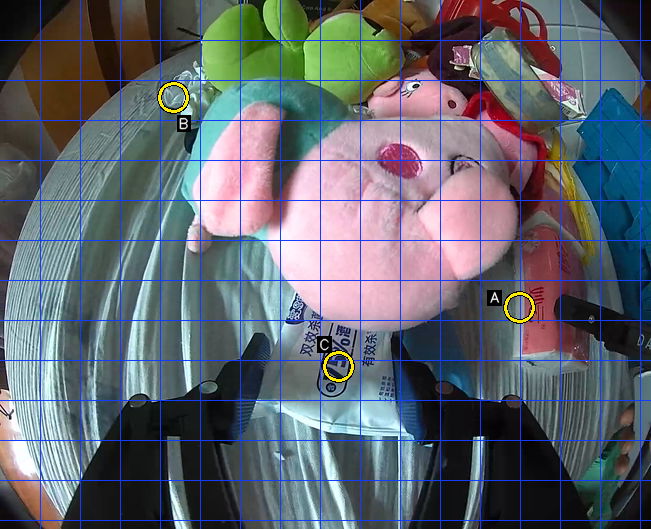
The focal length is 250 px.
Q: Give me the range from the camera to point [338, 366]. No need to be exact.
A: The camera sees point [338, 366] at a depth of 10 cm.
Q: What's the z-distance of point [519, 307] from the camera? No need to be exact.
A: Point [519, 307] has a depth from the camera of 16 cm.
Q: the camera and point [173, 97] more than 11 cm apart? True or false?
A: True
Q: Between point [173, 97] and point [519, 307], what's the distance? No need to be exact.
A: Straight-line distance, point [173, 97] to point [519, 307]: 41 cm.
